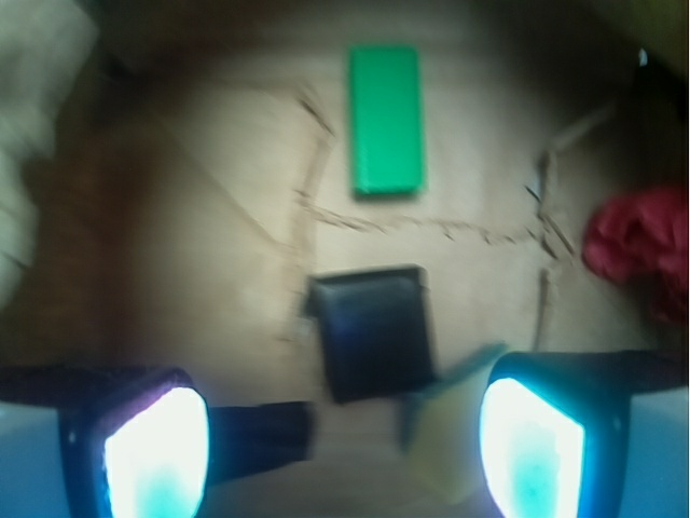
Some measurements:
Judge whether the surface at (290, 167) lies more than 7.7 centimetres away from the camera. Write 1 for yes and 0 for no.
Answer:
1
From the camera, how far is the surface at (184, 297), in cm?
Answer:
15.2
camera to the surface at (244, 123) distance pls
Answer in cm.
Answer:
15.6
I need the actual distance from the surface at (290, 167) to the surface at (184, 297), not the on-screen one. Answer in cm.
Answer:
7.2
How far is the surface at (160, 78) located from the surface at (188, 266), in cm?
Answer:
8.6
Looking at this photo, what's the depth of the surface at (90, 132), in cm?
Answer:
15.4
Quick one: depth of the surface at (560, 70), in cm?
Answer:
15.5
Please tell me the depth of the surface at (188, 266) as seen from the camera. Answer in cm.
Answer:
15.3
